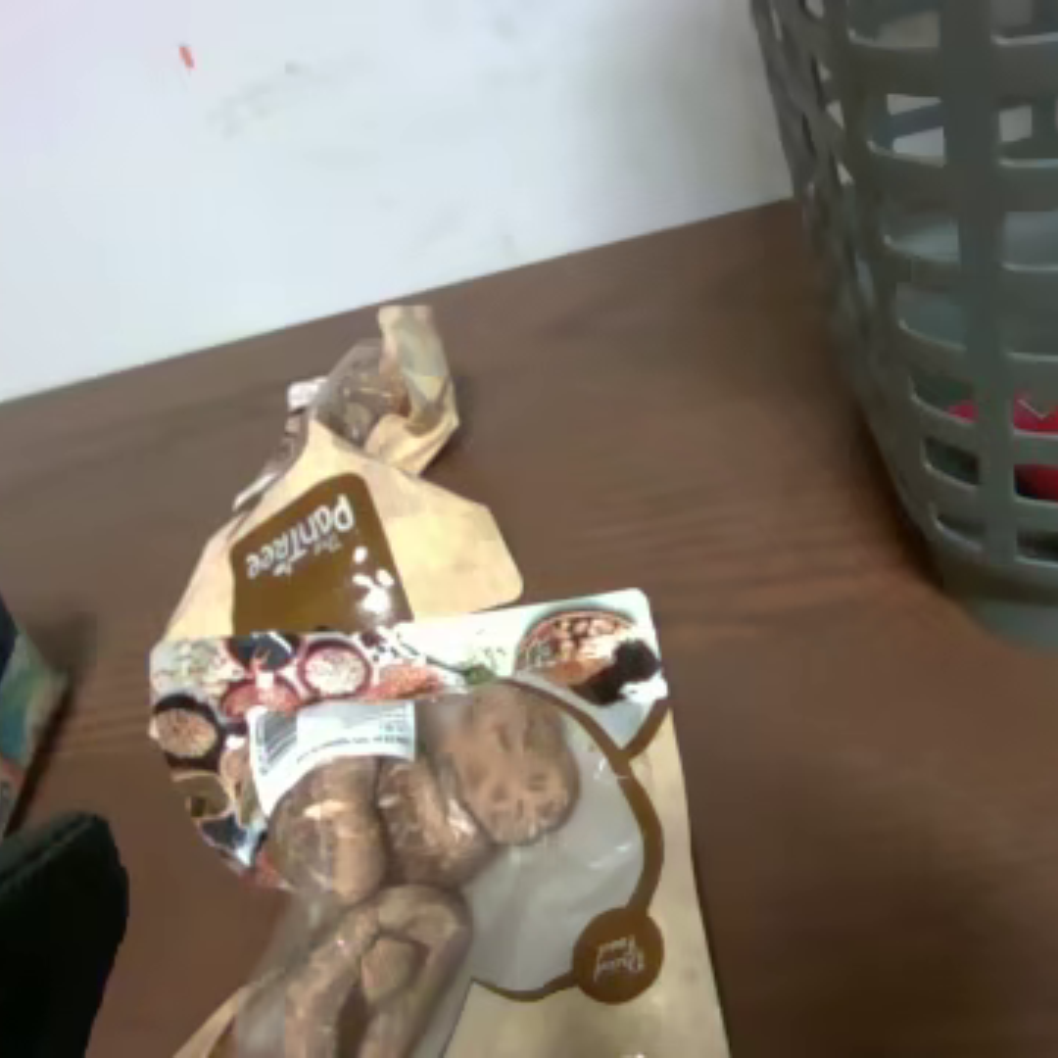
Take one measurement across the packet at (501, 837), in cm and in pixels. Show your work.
True span ≈ 12.6 cm
Endpoints: (231, 863), (684, 821)
Apparent span = √((684 − 231)² + (863 − 821)²) = 455 px
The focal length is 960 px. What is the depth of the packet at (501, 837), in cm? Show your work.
Depth = focal length × true span / apparent span = 960 × 12.6 / 455 = 26.6 cm
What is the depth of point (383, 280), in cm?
62.6
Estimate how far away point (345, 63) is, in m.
0.544
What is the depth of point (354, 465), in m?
0.378
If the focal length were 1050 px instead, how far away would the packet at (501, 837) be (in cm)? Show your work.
Depth = focal length × true span / apparent span = 1050 × 12.6 / 455 = 29.1 cm
